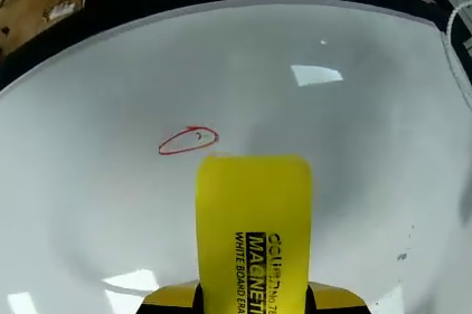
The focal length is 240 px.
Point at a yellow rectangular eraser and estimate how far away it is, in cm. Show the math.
Position in the image: (252, 199)
Opposite edges: (199, 263), (308, 263)
Apparent size = 308 − 199 = 109 px
Actual size ≈ 4.4 cm
Distance = focal length × actual size ÷ apparent size = 240 × 4.4 ÷ 109 = 9.7 cm
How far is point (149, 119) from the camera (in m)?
0.190
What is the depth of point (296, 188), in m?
0.093
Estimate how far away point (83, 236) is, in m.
0.170
